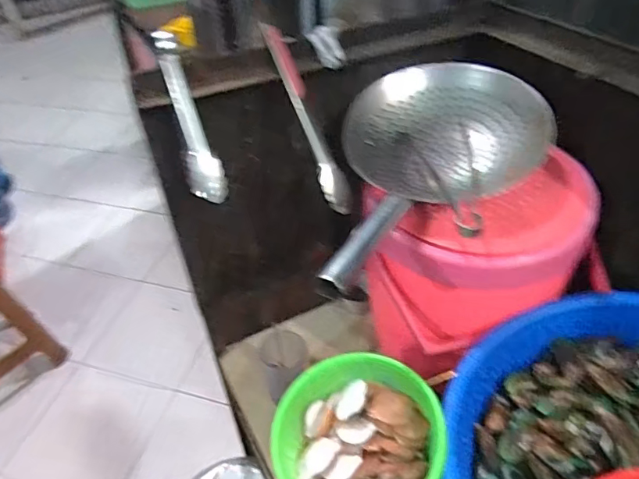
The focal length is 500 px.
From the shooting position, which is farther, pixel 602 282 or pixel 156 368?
pixel 156 368

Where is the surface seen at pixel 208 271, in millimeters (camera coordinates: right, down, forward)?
(-211, 62, 947)

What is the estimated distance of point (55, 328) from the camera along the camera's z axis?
6.647 feet

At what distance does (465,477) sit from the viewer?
0.662 m

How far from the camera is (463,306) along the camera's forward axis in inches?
31.50

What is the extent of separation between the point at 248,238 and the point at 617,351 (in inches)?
24.93

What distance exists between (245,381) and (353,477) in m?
0.389

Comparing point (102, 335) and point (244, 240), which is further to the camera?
point (102, 335)

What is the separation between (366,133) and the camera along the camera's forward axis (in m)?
0.820

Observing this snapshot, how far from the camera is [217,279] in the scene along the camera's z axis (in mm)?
962

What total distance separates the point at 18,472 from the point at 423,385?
62.51 inches

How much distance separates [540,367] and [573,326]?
7.8cm

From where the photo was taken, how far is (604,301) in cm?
73.4

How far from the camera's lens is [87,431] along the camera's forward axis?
1755 millimetres

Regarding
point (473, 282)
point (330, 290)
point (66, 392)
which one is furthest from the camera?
point (66, 392)

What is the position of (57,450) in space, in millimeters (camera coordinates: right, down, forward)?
(-898, 724, 1698)

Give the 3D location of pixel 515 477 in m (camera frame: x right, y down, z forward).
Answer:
(0.256, 0.313, 0.649)

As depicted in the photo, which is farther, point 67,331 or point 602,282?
point 67,331

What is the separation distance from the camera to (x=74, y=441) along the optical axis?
1734mm

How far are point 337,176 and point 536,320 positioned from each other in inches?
14.41

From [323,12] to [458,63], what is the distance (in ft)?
1.127

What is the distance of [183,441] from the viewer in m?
1.640

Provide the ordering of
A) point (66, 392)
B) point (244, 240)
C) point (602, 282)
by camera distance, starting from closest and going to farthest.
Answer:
point (602, 282)
point (244, 240)
point (66, 392)
